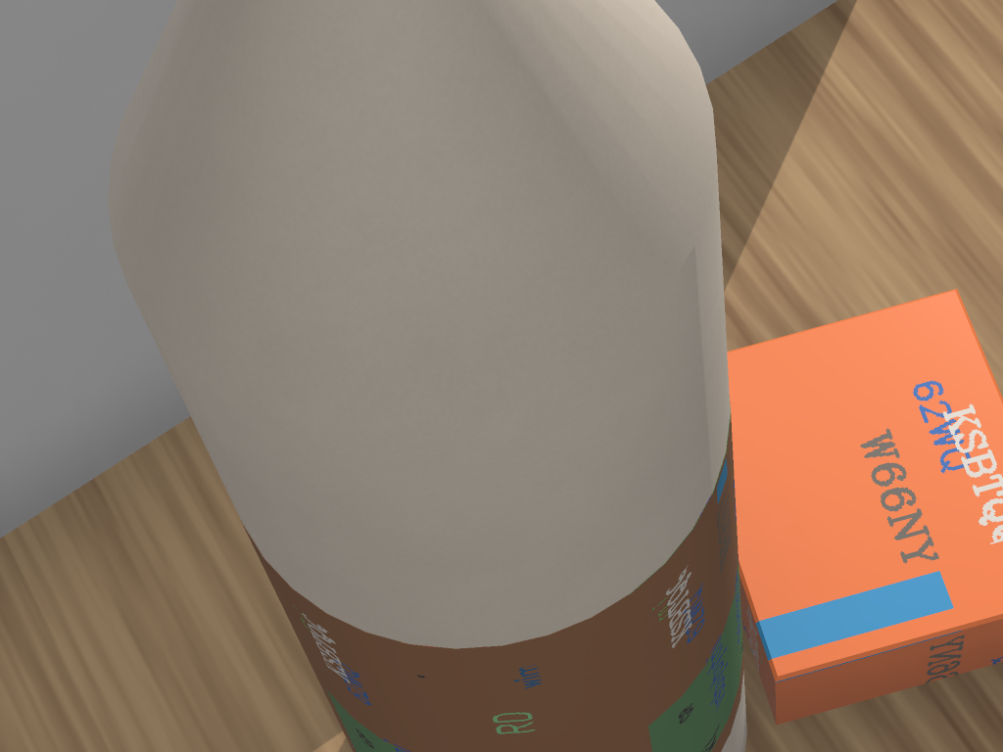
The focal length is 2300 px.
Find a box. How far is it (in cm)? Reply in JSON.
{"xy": [868, 505], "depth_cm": 51.9}
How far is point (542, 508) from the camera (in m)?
0.34
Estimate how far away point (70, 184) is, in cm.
49.1
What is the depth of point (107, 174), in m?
0.49
